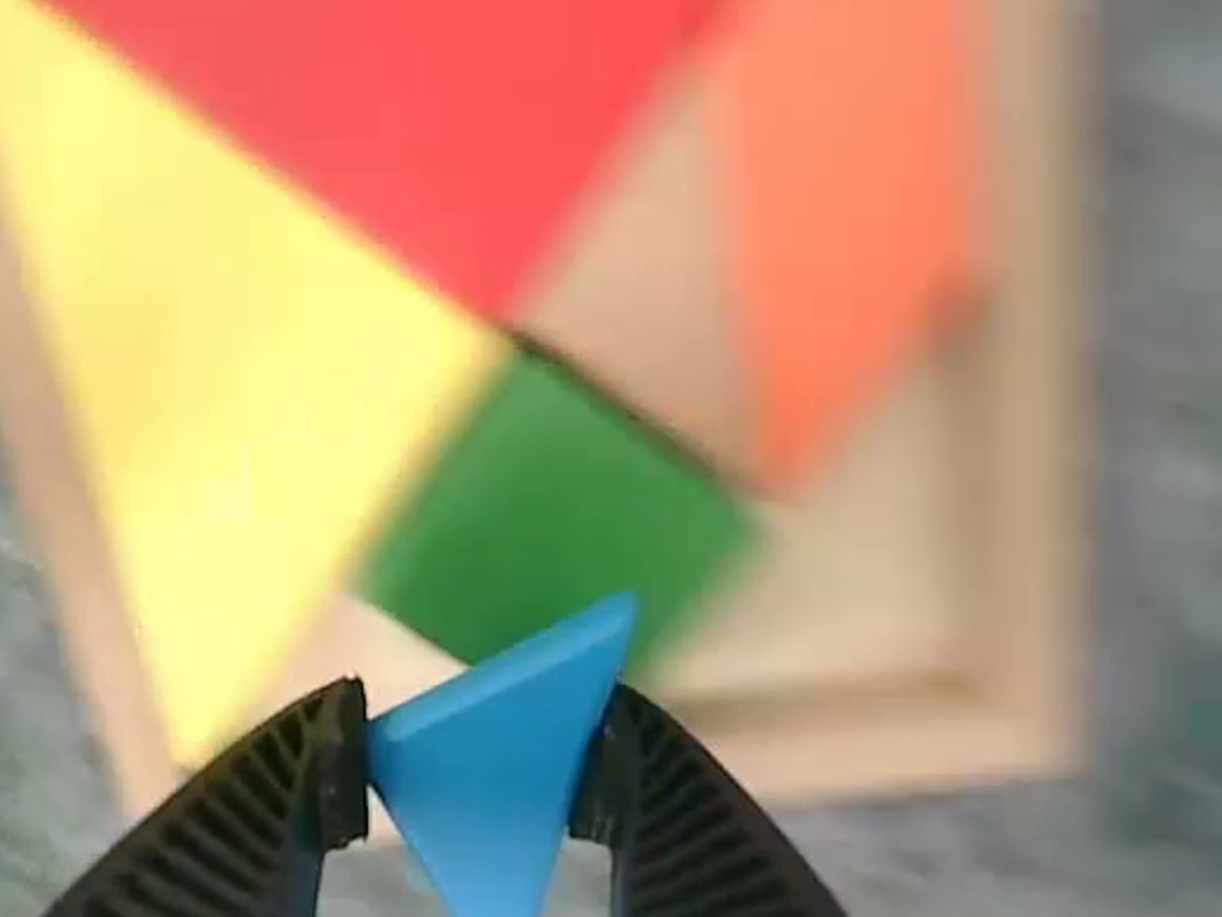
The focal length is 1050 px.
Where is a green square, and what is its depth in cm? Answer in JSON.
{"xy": [561, 496], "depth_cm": 13.3}
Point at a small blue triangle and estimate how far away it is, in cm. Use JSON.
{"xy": [491, 803], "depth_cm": 12.1}
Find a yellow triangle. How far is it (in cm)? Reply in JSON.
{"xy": [219, 416], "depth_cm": 13.3}
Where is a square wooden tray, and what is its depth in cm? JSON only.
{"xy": [897, 746], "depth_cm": 14.7}
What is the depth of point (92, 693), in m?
0.146
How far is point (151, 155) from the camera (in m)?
0.122
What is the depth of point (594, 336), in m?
0.127
